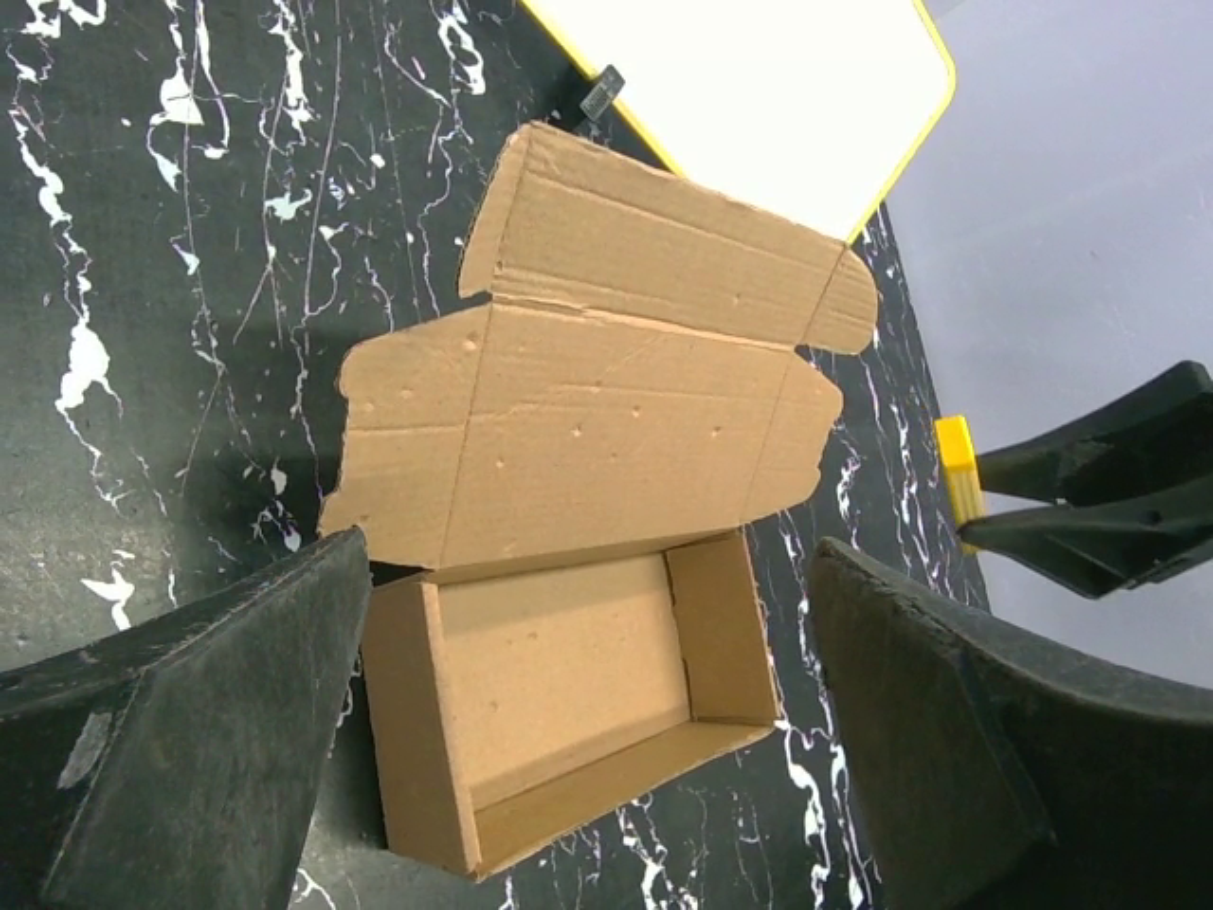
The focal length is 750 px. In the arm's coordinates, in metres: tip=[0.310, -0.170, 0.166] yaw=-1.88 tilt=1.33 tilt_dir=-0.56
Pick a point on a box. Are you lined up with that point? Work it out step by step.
Box: pixel (565, 444)
Going straight down, the gripper lands at: (272, 625)
Gap right in the picture ≈ 0.061 m
Gap up in the picture ≈ 0.062 m
Picture right, in the arm's axes = (cos(yaw), sin(yaw)) = (cos(-1.88), sin(-1.88)) = (-0.304, -0.953)
Picture up, in the arm's axes = (-sin(yaw), cos(yaw)) = (0.953, -0.304)
Move = gap right × picture right + gap up × picture up = 0.061 × (-0.304, -0.953) + 0.062 × (0.953, -0.304) = (0.041, -0.077) m
New position = tip + move = (0.310, -0.170) + (0.041, -0.077) = (0.351, -0.247) m
Distance to move = √(0.041² + (-0.077)²) = 0.087 m
Lined up (within 0.02 m)? 0.087 ≥ 0.02, so no
